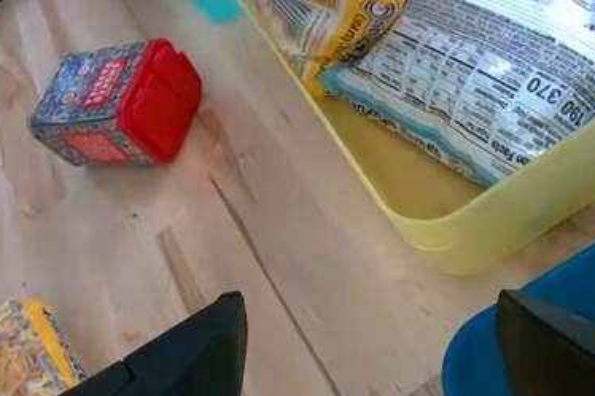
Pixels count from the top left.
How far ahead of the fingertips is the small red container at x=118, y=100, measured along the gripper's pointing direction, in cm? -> I'd say 19.7 centimeters.
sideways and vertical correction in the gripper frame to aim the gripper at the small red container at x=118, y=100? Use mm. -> You'd move 130 millimeters to the left and 23 millimeters up.
